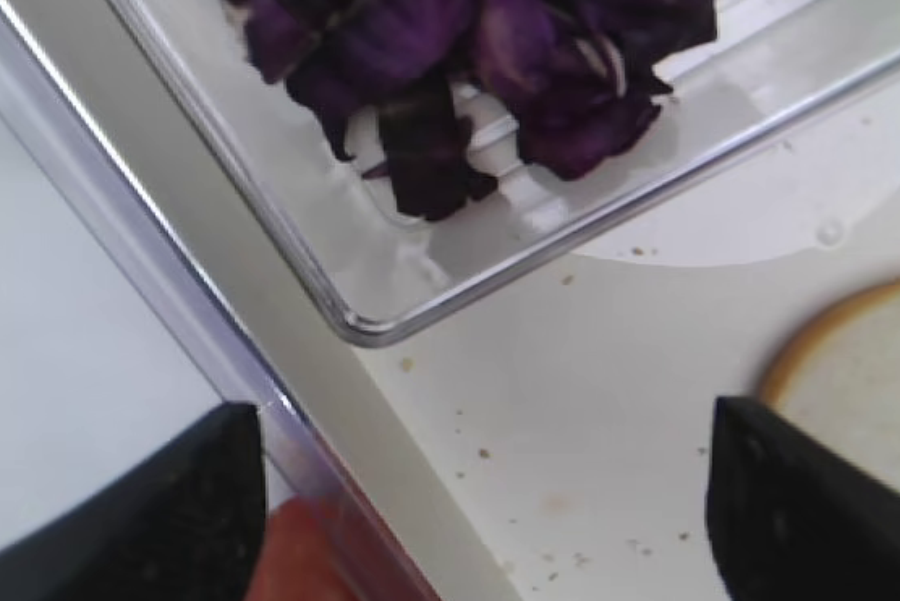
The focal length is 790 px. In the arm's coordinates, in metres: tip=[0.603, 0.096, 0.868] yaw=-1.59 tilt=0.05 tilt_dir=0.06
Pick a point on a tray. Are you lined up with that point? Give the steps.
Tray: at (806, 42)
Going straight down, the gripper lands at: (485, 290)
Offset right in the picture ~ 0.069 m
Offset up in the picture ~ 0.057 m
Picture right, in the arm's axes = (cos(yaw), sin(yaw)) = (cos(-1.59), sin(-1.59)) = (-0.019, -1.000)
Picture up, in the arm's axes = (-sin(yaw), cos(yaw)) = (1.000, -0.019)
Move = offset right * picture right + offset up * picture up = 0.069 * (-0.019, -1.000) + 0.057 * (1.000, -0.019) = (0.056, -0.070) m
Goal = tip + move = (0.603, 0.096) + (0.056, -0.070) = (0.659, 0.026) m
Distance to move = sqrt(0.056**2 + (-0.070)**2) = 0.090 m
Lined up (within 0.02 m)? 0.090 >= 0.02, so no
